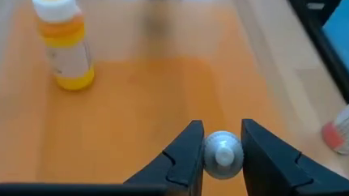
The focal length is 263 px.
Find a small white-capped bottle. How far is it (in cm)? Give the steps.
Location: (221, 155)
Edge pixels: (223, 130), (223, 179)
Size in pixels = 179 − 130 = 49 px
Real size ≈ 1.7 cm
Distance = focal length × real size ÷ size in pixels = 263 × 1.7 ÷ 49 = 9.1 cm
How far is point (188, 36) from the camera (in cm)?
32.1
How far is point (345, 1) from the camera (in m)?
2.236
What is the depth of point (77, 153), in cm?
21.3
